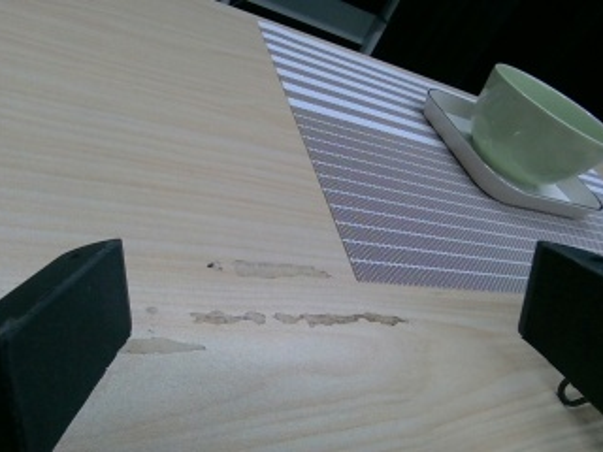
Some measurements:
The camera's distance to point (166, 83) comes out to 24.7 centimetres.
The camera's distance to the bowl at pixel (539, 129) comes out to 31.3 centimetres.
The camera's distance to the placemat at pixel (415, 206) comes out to 26.8 centimetres.
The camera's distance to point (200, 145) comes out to 21.9 centimetres.
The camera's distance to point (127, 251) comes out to 15.4 centimetres.
